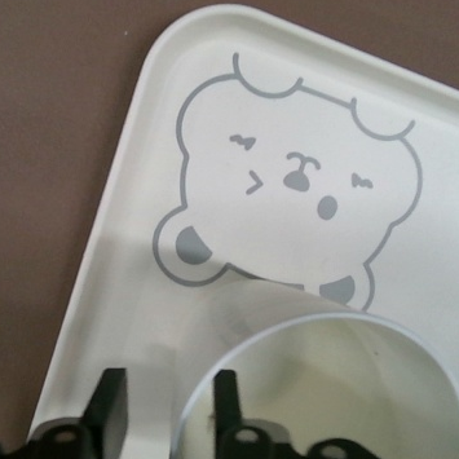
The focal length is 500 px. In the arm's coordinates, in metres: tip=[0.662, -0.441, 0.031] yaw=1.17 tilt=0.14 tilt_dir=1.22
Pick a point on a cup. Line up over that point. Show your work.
Cup: pixel (329, 370)
Where the gripper would land: (167, 416)
Gap right in the image ≈ 0.062 m
Gap up in the image ≈ 0.006 m
Image right, in the arm's axes = (cos(yaw), sin(yaw)) = (cos(1.17), sin(1.17)) = (0.390, 0.921)
Image up, in the arm's axes = (-sin(yaw), cos(yaw)) = (-0.921, 0.390)
Move = gap right · image right + gap up · image up = 0.062 · (0.390, 0.921) + 0.006 · (-0.921, 0.390) = (0.019, 0.059) m
New position = tip + move = (0.662, -0.441) + (0.019, 0.059) = (0.681, -0.382) m
Length of the move = √(0.019² + 0.059²) = 0.062 m
Already lined up (within 0.02 m)? 0.062 ≥ 0.02, so no
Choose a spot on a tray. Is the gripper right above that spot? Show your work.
Tray: pixel (286, 157)
Where the gripper would land: (167, 416)
Gap right in the image ≈ 0.051 m
Gap up in the image ≈ 0.086 m
Image right, in the arm's axes = (cos(yaw), sin(yaw)) = (cos(1.17), sin(1.17)) = (0.390, 0.921)
Image up, in the arm's axes = (-sin(yaw), cos(yaw)) = (-0.921, 0.390)
Move = gap right · image right + gap up · image up = 0.051 · (0.390, 0.921) + 0.086 · (-0.921, 0.390) = (-0.059, 0.081) m
New position = tip + move = (0.662, -0.441) + (-0.059, 0.081) = (0.603, -0.360) m
Length of the move = √((-0.059)² + 0.081²) = 0.100 m
Lined up (within 0.02 m)? 0.100 ≥ 0.02, so no
